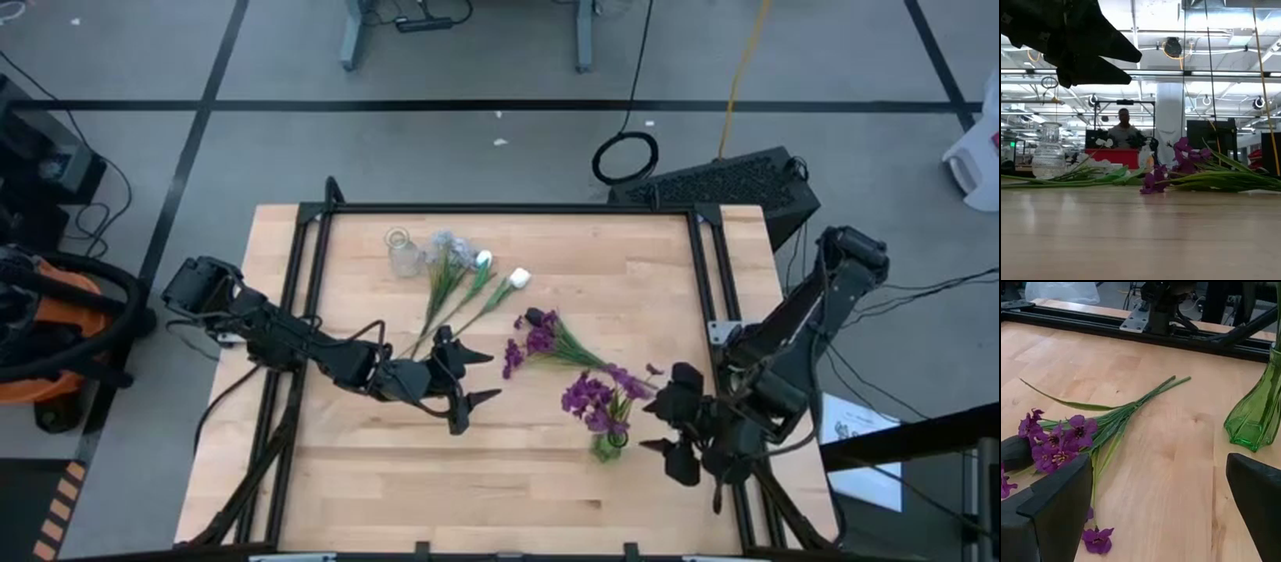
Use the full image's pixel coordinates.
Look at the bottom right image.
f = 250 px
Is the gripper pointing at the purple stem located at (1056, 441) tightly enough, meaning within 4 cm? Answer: no
